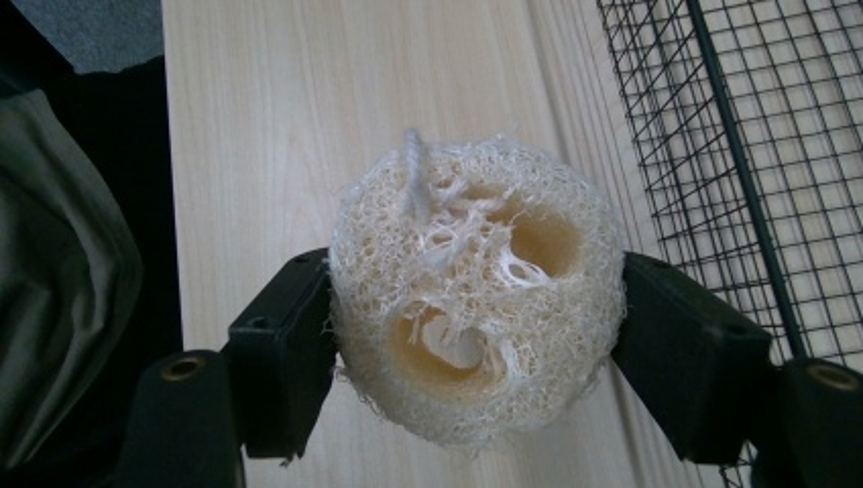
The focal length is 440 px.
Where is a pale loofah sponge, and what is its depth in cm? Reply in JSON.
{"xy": [477, 255], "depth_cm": 7.3}
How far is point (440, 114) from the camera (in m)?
0.237
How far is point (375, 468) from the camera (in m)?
0.209
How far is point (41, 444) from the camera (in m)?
0.298
